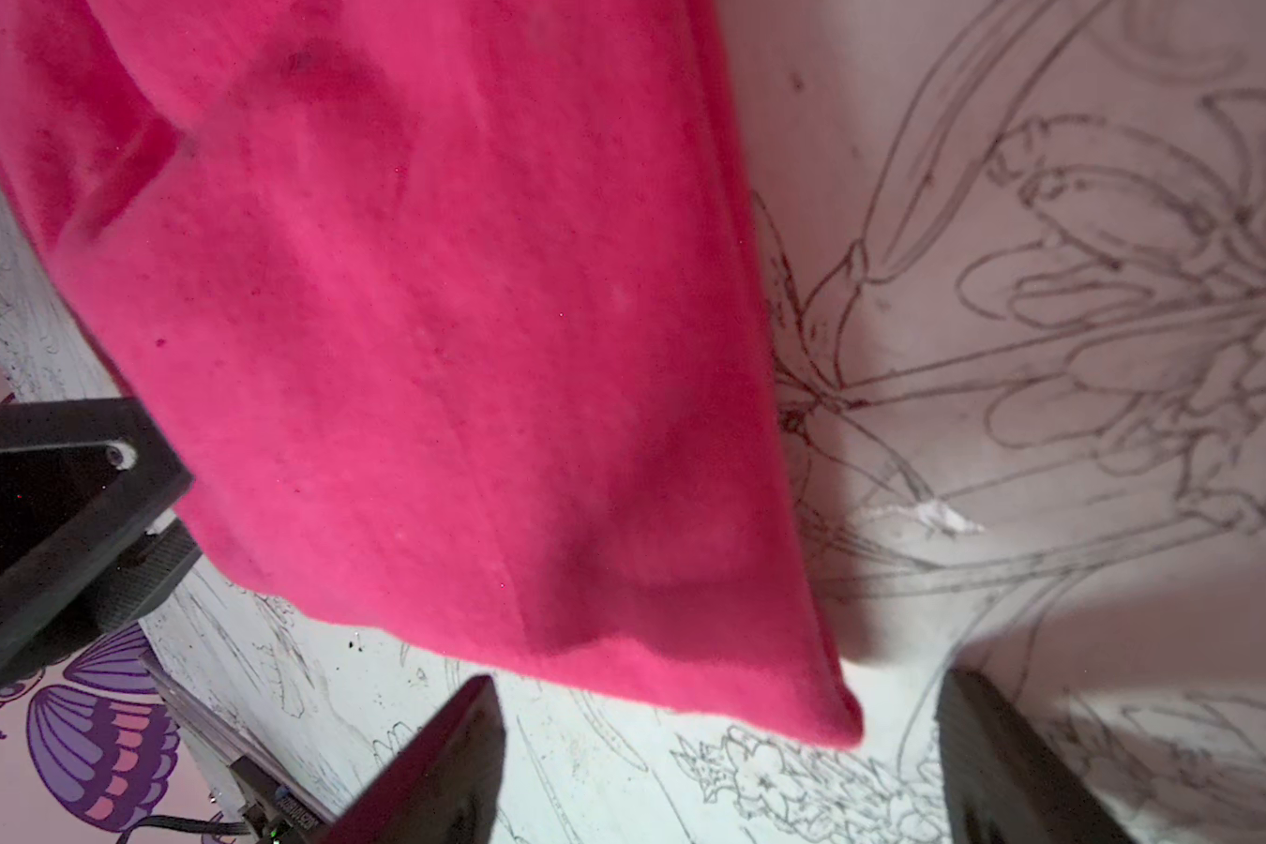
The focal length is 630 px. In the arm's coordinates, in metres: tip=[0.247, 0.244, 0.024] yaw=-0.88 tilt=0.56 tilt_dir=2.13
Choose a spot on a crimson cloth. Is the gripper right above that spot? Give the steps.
Crimson cloth: at (330, 46)
Going straight down, the gripper lands at: (759, 670)
Offset right in the picture ≈ -0.064 m
Offset up in the picture ≈ 0.086 m
Picture right, in the arm's axes = (cos(yaw), sin(yaw)) = (cos(-0.88), sin(-0.88)) = (0.637, -0.771)
Picture up, in the arm's axes = (-sin(yaw), cos(yaw)) = (0.771, 0.637)
Move = offset right × picture right + offset up × picture up = -0.064 × (0.637, -0.771) + 0.086 × (0.771, 0.637) = (0.026, 0.104) m
Target = tip + move = (0.247, 0.244) + (0.026, 0.104) = (0.273, 0.348) m
Distance to move = √(0.026² + 0.104²) = 0.107 m
Lined up (within 0.02 m)? 0.107 ≥ 0.02, so no
